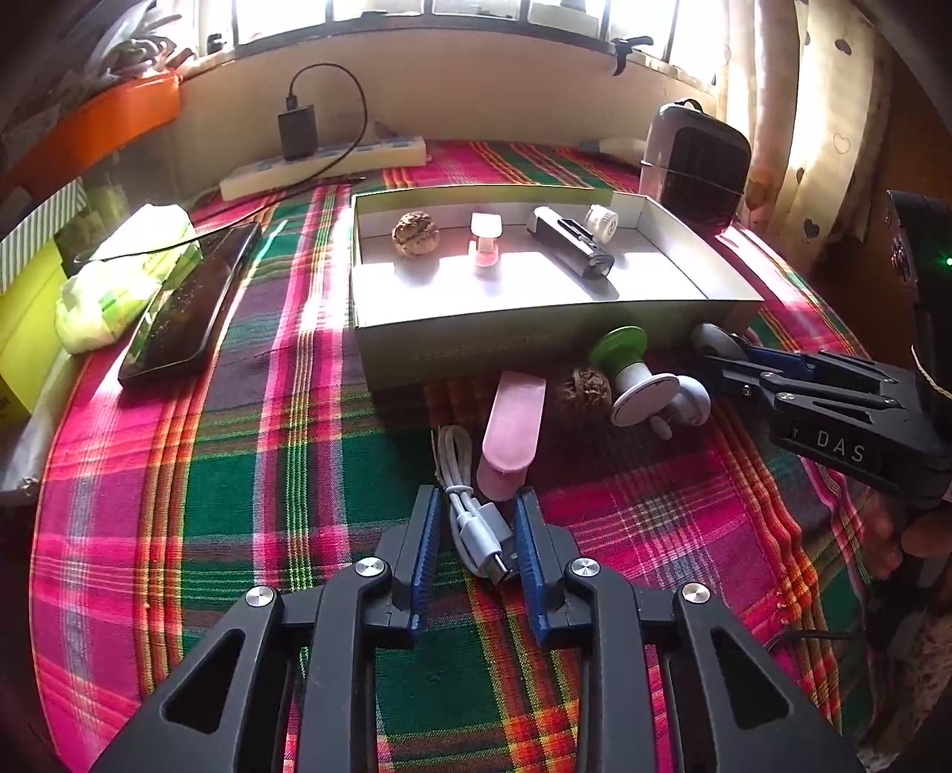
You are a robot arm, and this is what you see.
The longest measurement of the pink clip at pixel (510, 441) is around 4.8 cm.
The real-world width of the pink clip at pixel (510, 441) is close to 1.7 cm.
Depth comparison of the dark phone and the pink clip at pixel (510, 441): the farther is the dark phone.
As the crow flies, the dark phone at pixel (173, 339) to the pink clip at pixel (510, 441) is 19.8 cm.
